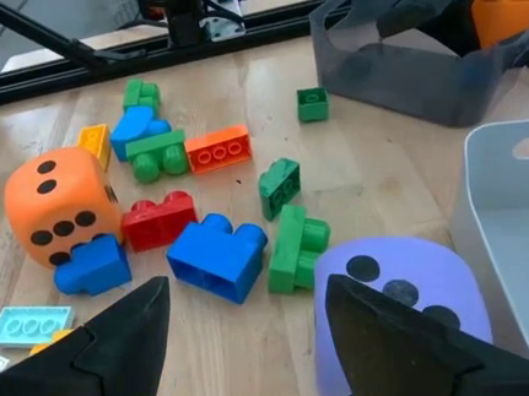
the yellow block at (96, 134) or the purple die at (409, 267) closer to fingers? The purple die
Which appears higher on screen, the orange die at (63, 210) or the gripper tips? The orange die at (63, 210)
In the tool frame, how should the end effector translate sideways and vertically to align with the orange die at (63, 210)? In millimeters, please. 124 millimetres to the left; 45 millimetres down
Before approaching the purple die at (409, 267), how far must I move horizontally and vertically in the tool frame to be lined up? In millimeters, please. 96 millimetres to the right; 41 millimetres down
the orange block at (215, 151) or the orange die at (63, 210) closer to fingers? The orange die
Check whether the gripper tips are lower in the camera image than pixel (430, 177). Yes
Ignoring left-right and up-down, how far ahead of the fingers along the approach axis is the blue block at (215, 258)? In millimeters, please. 175 millimetres
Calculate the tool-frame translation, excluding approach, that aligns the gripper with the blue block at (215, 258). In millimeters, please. 5 millimetres to the left; 75 millimetres down
